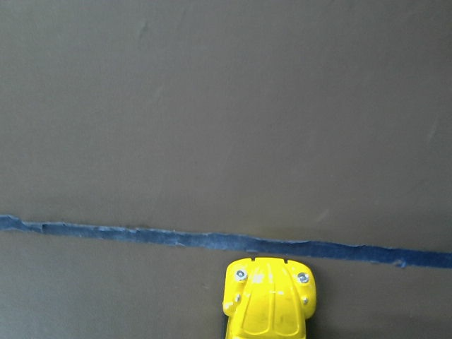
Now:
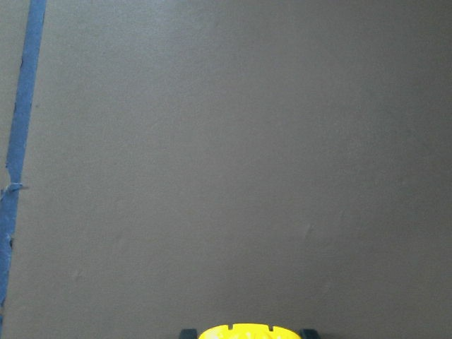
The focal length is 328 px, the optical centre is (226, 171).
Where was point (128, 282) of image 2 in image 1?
out of view
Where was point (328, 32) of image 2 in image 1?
out of view
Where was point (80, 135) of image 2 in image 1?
out of view
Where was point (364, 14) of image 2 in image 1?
out of view
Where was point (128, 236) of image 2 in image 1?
out of view
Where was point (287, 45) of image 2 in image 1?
out of view
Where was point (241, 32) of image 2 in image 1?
out of view
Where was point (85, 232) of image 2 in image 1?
out of view
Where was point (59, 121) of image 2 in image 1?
out of view
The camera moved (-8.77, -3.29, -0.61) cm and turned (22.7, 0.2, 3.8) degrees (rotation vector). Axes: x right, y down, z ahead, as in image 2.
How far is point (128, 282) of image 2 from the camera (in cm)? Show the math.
In image 1: out of view, so can't triangulate
Estimated depth ≈ 17.5 cm
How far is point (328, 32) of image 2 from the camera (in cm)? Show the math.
In image 1: out of view, so can't triangulate
Estimated depth ≈ 20.4 cm
